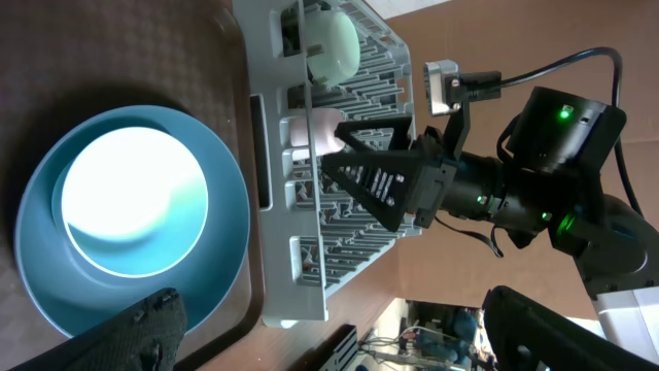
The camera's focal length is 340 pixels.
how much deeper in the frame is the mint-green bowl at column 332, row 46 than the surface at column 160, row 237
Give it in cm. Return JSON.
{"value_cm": 16.4}
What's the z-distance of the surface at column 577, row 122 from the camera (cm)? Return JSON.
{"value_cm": 25.5}
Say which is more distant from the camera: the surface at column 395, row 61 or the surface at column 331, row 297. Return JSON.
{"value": "surface at column 395, row 61"}
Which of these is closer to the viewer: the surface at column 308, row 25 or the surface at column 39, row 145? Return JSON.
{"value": "surface at column 39, row 145"}
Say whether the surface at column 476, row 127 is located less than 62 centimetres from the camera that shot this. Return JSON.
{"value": false}
